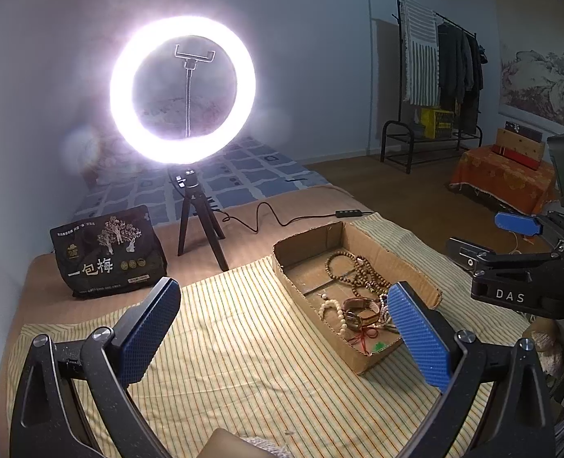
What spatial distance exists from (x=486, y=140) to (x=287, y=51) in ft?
8.598

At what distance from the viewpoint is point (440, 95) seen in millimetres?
1790

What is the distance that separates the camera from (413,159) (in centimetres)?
202.2

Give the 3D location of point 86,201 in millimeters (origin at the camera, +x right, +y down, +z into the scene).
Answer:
(-864, -104, 863)

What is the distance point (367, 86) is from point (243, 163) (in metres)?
1.502

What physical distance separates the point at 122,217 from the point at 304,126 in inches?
66.89

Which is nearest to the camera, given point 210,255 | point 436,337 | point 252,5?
point 436,337

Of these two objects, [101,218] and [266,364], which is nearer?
[266,364]

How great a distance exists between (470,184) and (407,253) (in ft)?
4.408

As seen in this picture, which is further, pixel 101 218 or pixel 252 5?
pixel 252 5

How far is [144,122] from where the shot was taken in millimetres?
330

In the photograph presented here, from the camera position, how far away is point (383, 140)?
1.874 metres

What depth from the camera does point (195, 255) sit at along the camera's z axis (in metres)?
0.532

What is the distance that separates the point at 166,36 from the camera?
0.272 m

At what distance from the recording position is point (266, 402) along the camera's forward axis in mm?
262

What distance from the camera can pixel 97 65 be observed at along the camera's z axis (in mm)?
964

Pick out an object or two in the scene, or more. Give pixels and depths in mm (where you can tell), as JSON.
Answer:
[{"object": "black tripod", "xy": [190, 185], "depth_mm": 439}, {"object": "white bead bracelet", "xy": [332, 308]}, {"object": "red-brown bangle", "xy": [360, 312]}, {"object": "black snack bag", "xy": [109, 253], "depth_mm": 408}, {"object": "shallow cardboard box", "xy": [293, 275]}]

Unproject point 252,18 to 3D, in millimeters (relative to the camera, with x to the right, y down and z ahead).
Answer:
(-204, -1424, 1259)
